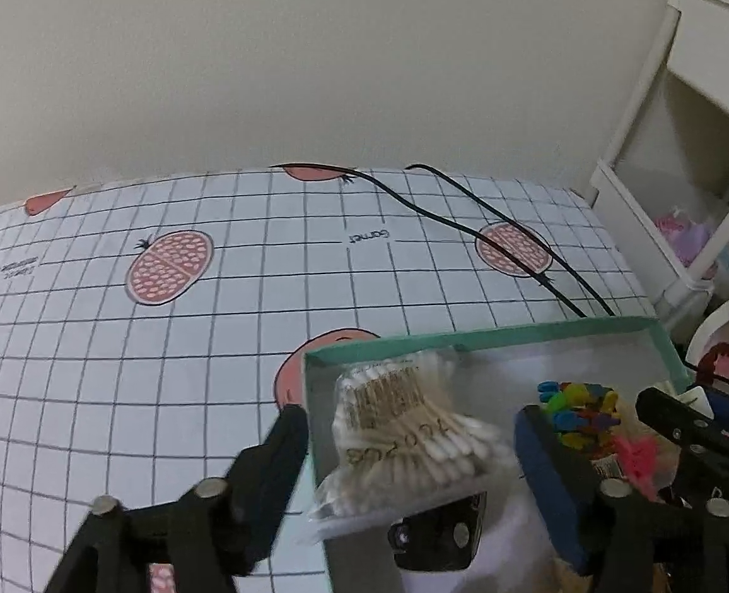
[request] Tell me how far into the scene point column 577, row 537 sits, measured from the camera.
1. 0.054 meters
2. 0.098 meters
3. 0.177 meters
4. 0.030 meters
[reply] 1. 0.054 meters
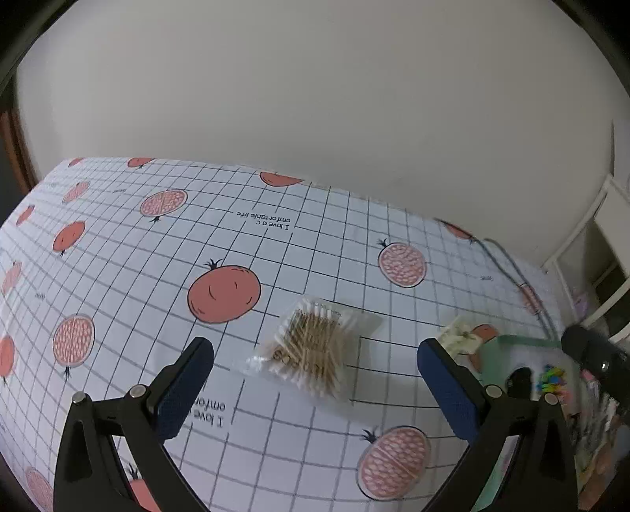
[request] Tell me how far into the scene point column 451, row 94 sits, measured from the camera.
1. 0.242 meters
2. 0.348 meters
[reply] 1. 0.242 meters
